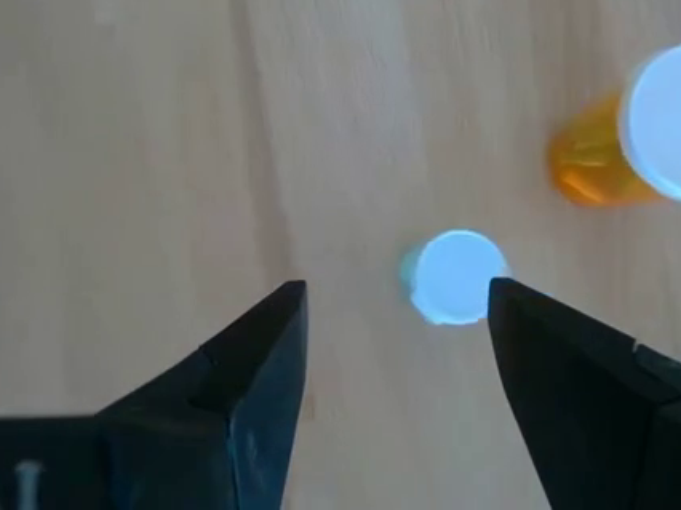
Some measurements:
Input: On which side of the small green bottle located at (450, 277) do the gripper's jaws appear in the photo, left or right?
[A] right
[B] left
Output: B
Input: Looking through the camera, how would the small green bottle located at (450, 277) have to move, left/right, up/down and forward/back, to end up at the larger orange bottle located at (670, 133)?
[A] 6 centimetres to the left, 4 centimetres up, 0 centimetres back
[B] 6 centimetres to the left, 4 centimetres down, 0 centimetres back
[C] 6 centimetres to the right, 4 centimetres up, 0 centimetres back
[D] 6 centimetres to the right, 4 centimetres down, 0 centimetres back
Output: C
